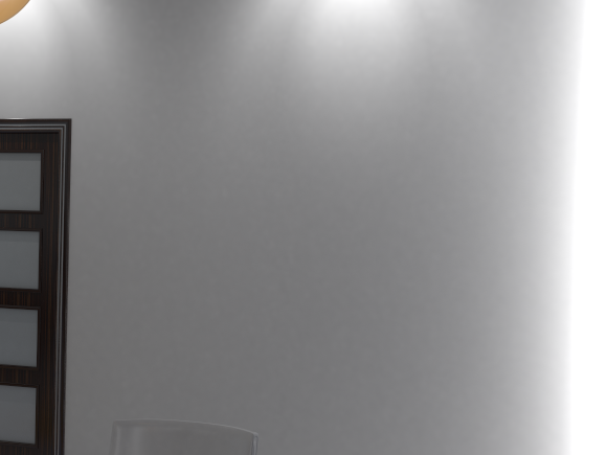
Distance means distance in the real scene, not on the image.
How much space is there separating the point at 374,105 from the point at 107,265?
5.64 ft

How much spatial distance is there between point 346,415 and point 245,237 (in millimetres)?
1079

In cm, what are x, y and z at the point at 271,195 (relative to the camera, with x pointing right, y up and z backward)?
(-17, 17, -492)

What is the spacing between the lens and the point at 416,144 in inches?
186

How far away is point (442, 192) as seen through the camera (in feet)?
15.4

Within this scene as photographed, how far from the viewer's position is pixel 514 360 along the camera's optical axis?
4.57m

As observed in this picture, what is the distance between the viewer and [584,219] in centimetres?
450

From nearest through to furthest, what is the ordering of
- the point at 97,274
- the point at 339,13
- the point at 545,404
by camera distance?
1. the point at 545,404
2. the point at 339,13
3. the point at 97,274

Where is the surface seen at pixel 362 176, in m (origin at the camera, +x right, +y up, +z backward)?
(0.30, 0.26, -4.79)

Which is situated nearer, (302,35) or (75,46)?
(302,35)

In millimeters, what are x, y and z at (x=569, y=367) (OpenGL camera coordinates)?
(1294, -682, -4498)

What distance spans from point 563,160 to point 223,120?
177cm

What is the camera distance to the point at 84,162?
5.20 m

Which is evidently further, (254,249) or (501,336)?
(254,249)

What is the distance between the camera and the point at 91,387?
517 centimetres

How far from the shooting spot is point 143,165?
511 cm

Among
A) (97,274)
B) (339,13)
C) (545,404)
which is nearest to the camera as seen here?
(545,404)

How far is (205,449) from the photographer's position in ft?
9.94

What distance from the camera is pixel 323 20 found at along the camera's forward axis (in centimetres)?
486

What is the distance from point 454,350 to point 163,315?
1588 millimetres

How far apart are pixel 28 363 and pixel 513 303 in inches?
109

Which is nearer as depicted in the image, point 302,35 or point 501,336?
point 501,336

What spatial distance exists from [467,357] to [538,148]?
42.8 inches
